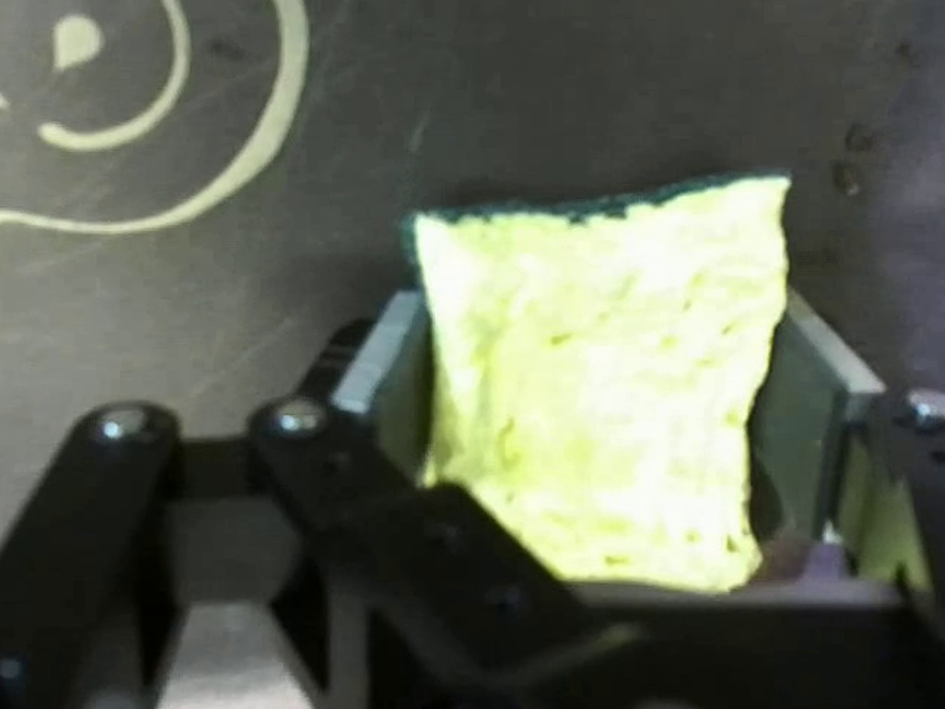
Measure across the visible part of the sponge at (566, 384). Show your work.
True size ≈ 4.6 cm
Edge pixels: (433, 384), (763, 384)
Apparent size = 763 - 433 = 330 px
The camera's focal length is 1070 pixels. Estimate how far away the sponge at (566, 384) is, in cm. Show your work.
Depth = focal length × true size / apparent size = 1070 × 4.6 / 330 = 14.9 cm
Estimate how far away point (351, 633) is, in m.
0.093
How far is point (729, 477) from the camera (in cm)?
15.0
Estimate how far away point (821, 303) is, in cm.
16.6
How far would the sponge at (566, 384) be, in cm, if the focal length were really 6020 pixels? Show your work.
Depth = focal length × true size / apparent size = 6020 × 4.6 / 330 = 83.9 cm
